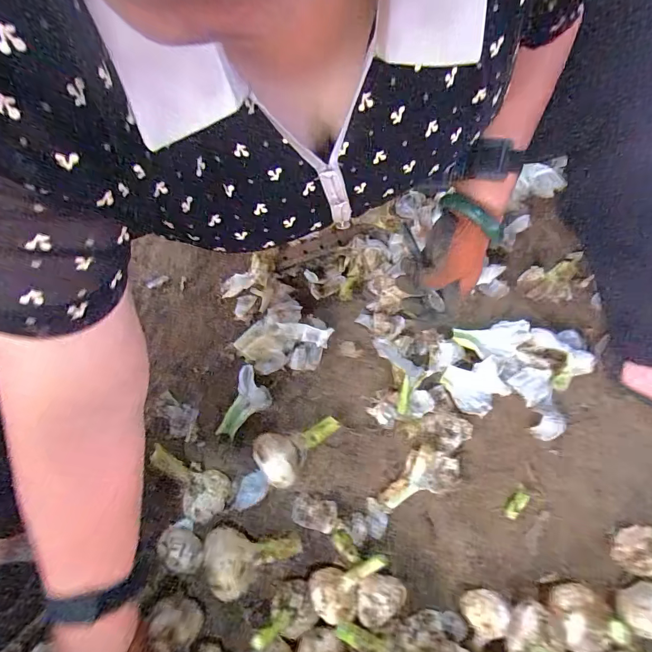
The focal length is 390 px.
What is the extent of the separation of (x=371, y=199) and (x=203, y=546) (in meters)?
0.40

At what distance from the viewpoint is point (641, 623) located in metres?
0.38

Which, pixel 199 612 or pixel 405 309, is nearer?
pixel 199 612

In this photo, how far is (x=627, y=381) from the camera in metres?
0.48

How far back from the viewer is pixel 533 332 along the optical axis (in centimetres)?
54.8

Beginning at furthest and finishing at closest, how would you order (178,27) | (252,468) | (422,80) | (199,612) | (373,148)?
(252,468) → (199,612) → (373,148) → (422,80) → (178,27)

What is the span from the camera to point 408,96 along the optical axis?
23.2cm

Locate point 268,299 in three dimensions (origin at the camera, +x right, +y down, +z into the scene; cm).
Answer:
(-8.8, -4.0, 59.9)

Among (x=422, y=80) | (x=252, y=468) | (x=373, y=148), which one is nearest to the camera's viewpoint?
(x=422, y=80)

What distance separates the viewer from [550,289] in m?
0.59

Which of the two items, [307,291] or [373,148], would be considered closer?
[373,148]

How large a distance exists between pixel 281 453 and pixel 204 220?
0.950 ft

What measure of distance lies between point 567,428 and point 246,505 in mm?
414

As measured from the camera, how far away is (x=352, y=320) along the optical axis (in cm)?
58.6

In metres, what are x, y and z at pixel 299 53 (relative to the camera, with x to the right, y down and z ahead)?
(-0.014, -0.143, 0.206)

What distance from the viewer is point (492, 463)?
19.54 inches

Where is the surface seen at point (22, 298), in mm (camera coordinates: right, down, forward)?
(-152, -14, 197)

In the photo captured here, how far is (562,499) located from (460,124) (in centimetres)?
43.7

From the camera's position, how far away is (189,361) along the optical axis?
22.88 inches

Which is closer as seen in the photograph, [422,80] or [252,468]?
[422,80]

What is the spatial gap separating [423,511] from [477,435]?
117 mm

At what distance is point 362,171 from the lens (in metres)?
0.28

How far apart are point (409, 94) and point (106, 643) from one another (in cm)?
42.4
